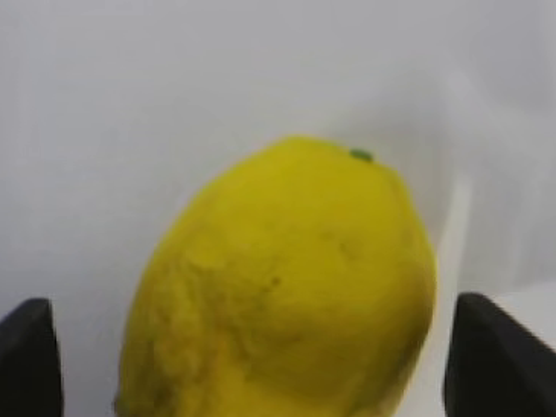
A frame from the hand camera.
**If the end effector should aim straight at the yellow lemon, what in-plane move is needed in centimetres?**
0.4 right, then 0.9 up

